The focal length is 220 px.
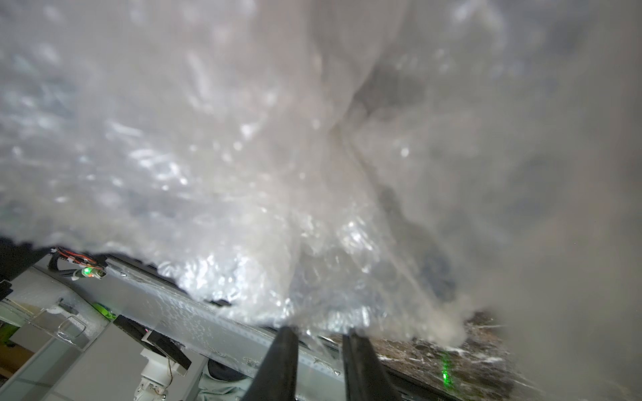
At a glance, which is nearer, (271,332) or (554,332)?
(554,332)

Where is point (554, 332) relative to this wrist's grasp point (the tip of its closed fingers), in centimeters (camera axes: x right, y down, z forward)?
(14.9, 2.8, 4.7)

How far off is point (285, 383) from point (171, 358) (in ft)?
3.261

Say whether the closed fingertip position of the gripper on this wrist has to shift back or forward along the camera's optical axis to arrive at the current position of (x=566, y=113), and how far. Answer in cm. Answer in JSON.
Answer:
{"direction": "back", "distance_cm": 2.3}

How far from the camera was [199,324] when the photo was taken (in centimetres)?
42.4

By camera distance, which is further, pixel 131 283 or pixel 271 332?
pixel 131 283

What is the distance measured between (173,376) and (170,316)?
2.029 feet

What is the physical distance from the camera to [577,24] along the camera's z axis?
0.060 metres

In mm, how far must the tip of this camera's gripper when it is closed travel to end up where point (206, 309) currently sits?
313

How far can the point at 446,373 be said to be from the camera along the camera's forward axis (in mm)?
234

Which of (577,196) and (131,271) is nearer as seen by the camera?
(577,196)

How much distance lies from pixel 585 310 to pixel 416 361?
0.526ft

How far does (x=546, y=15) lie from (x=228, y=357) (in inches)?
27.89

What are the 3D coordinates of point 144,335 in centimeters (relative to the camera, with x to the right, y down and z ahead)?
(-59.9, 43.3, 76.8)

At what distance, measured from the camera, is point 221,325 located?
375 millimetres

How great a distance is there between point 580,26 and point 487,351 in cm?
21.0

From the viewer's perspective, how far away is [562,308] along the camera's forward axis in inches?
5.01

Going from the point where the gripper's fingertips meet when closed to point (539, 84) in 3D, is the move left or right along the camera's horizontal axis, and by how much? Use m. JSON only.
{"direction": "right", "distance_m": 0.068}

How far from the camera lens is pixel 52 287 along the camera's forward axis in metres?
0.547

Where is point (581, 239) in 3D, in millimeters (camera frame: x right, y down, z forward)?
(114, 16, 97)

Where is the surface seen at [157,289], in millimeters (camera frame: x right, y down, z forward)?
(-254, 133, 353)

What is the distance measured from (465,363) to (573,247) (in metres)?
0.161

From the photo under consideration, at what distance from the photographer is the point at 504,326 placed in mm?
154

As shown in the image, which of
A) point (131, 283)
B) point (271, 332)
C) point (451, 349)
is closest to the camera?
point (451, 349)

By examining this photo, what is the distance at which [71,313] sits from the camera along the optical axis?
606mm

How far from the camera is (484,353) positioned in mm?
185

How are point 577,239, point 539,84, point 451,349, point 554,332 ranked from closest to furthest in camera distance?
1. point 539,84
2. point 577,239
3. point 554,332
4. point 451,349
